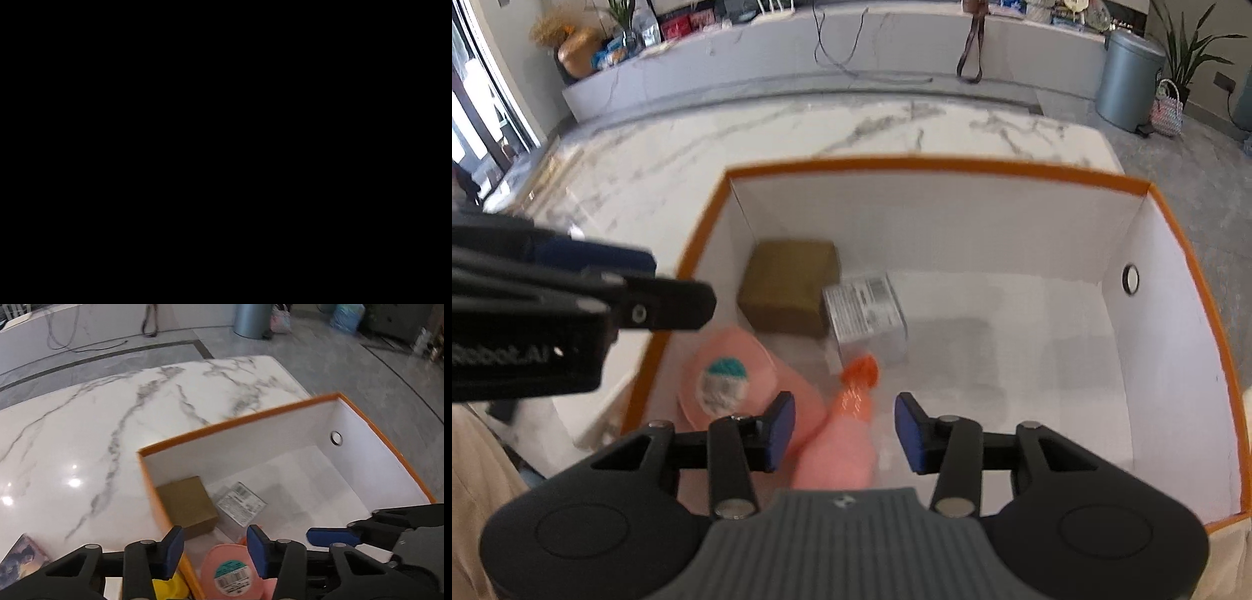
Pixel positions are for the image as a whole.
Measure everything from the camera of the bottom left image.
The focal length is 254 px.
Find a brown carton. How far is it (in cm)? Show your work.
Location: (186, 504)
Opposite edges: (177, 480), (201, 534)
Apparent size = sqrt((201 - 177)**2 + (534 - 480)**2) = 59 px
Physical size ~ 6.9 cm
Depth = focal length * physical size / apparent size = 254 * 6.9 / 59 = 29.7 cm
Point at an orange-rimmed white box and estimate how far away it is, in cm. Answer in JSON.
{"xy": [285, 411], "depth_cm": 29.2}
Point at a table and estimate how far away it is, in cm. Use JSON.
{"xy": [61, 448], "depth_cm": 35.9}
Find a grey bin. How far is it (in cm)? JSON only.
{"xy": [254, 308], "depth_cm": 134.1}
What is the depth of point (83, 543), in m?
0.278
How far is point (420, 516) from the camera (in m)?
0.142
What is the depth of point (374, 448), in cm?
29.8
